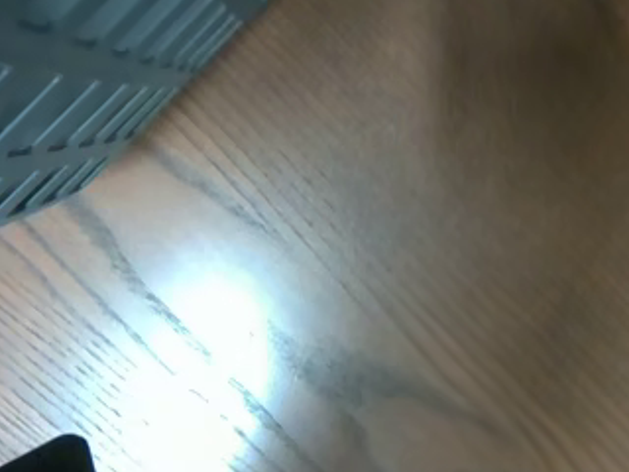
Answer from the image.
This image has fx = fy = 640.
### what is distance of the spot at column 177, row 368 to the camera
I'd say 32.1 centimetres.

### Quick one: depth of the spot at column 164, row 406?
I'd say 32.4 centimetres.

### The spot at column 598, row 368 and the spot at column 384, row 189: distance?
It comes to 14.1 centimetres.

### Distance of the spot at column 358, row 413 from the lens?
Its depth is about 31.7 centimetres.

